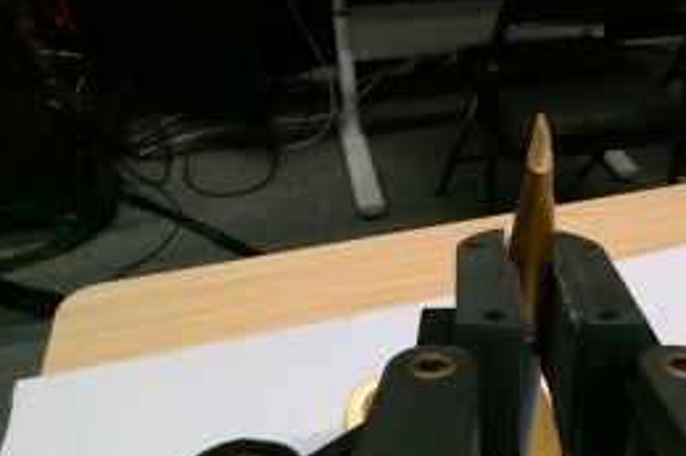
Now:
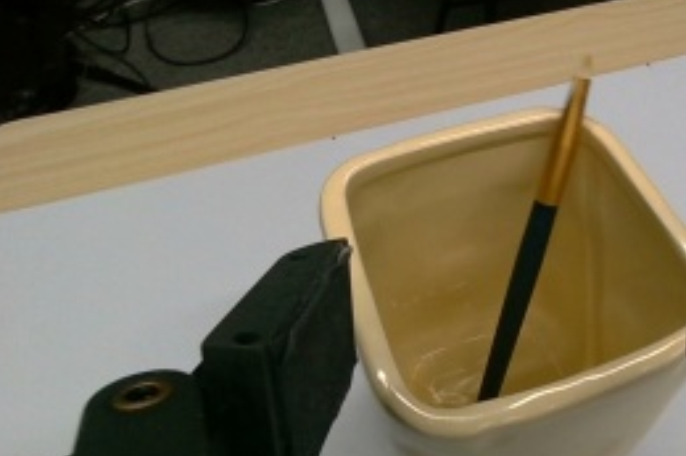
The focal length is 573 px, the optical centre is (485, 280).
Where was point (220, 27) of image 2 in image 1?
[251, 164]
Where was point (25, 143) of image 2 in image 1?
[103, 304]
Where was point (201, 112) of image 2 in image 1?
[246, 284]
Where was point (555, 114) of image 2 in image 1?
hidden
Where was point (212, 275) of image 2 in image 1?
[246, 430]
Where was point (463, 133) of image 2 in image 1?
hidden
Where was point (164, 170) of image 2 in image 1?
[212, 332]
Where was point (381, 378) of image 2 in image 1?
out of view
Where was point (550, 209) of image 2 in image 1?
hidden
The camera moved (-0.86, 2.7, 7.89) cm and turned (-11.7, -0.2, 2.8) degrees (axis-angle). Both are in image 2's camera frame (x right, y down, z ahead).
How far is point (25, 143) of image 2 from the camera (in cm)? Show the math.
In image 1: (103, 304)
Lens distortion: small
Corrected for the turn = (103, 304) rotated by (11.7, 0.2, -2.8) degrees = (101, 205)
Disparity in x = 101 - 25 = 76 px
Pixels from centre = 101 - 485 = -384 px
Depth = (focal length · move right - pixels from centre · move ahead) / disparity = (573 · (-0.86) - (-384) · 7.89) / 76 = (-492.78 - (-3029.76)) / 76 = 2536.98 / 76 = 33.4 cm
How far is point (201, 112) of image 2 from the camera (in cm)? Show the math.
In image 1: (246, 284)
Lens distortion: small
Corrected for the turn = (246, 284) rotated by (11.7, 0.2, -2.8) degrees = (242, 178)
Disparity in y = 178 - 112 = 66 px
Pixels from centre = 178 - 280 = -102 px
Depth = (focal length · move down - pixels from centre · move ahead) / disparity = (573 · 2.7 - (-102) · 7.89) / 66 = (1547.1 - (-804.78)) / 66 = 2351.88 / 66 = 35.6 cm
